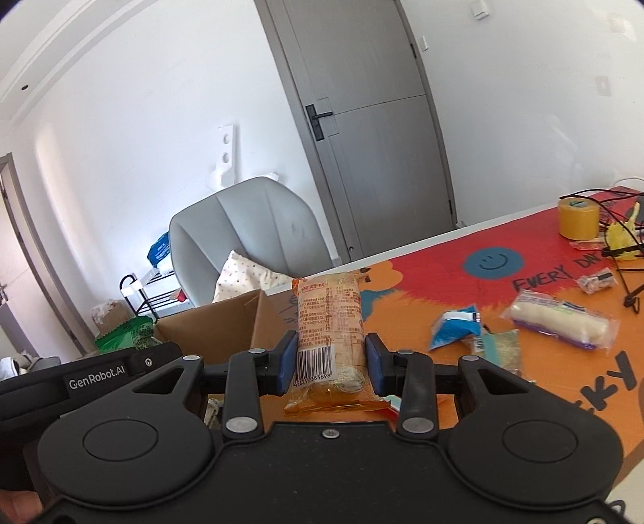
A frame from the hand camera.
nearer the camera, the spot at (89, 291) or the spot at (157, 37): The spot at (157, 37)
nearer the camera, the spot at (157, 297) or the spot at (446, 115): The spot at (446, 115)
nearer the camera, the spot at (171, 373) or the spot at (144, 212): The spot at (171, 373)
